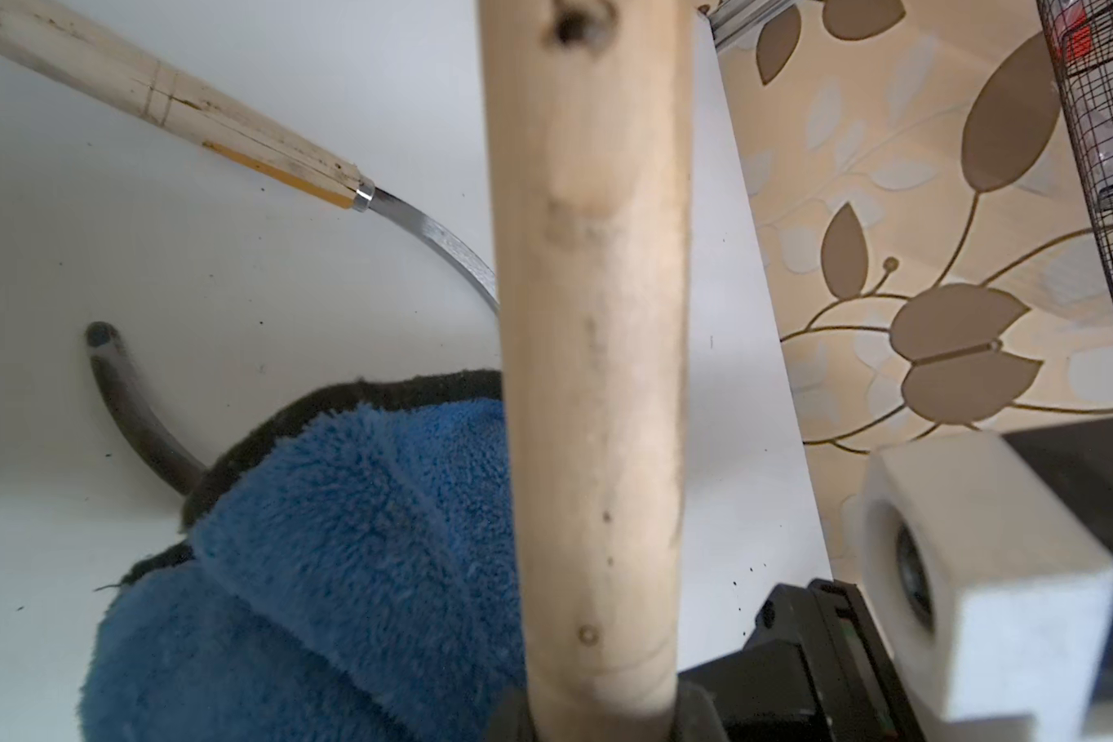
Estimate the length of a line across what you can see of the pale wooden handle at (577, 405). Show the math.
True span ~ 1.9 cm
Endpoints: (507, 408), (685, 401)
Apparent span = sqrt((685 - 507)**2 + (408 - 401)**2) = 178 px
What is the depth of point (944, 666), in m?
0.081
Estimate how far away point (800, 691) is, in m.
0.143
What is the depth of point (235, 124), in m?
0.239
